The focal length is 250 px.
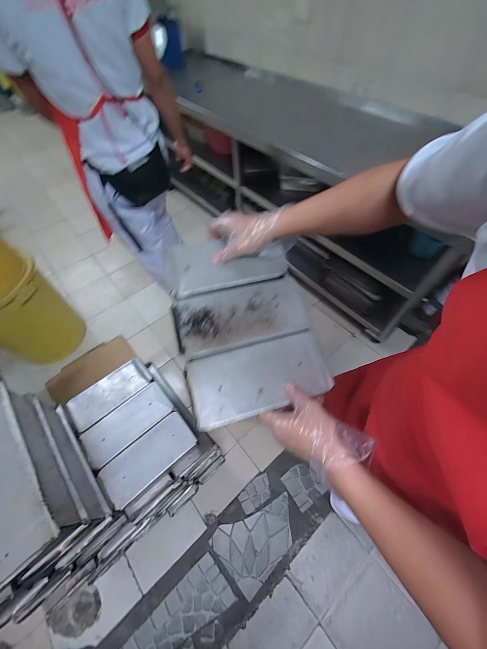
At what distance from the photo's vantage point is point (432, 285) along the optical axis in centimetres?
108.5

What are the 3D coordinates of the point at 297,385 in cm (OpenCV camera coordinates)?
(9.2, 10.3, 42.9)

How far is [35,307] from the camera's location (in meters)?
1.273

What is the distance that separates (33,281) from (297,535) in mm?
1651

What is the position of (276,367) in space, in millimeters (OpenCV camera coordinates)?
(58, 75, 442)

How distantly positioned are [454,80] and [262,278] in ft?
4.629

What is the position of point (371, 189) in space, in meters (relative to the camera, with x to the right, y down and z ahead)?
(0.199, -0.211, 0.394)

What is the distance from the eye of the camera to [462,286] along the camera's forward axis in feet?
0.823

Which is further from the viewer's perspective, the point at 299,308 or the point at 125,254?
the point at 125,254

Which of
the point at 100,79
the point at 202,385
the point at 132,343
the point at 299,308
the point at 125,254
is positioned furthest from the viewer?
the point at 125,254

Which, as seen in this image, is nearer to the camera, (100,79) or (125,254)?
(100,79)

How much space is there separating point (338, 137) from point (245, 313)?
1.417 m

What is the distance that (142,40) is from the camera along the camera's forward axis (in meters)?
0.750

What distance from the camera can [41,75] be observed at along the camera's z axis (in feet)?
2.341

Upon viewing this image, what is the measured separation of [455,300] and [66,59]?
1.069 meters

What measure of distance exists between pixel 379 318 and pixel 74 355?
182.5 cm

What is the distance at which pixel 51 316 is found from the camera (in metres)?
1.376

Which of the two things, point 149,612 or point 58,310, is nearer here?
point 149,612

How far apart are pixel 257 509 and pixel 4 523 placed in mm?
933

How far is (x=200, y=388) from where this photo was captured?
1.384 feet

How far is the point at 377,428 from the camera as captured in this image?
0.424m

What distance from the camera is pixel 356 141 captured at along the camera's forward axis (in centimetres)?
132.6

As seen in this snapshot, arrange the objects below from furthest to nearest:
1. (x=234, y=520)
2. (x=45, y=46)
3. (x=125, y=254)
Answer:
(x=125, y=254)
(x=234, y=520)
(x=45, y=46)
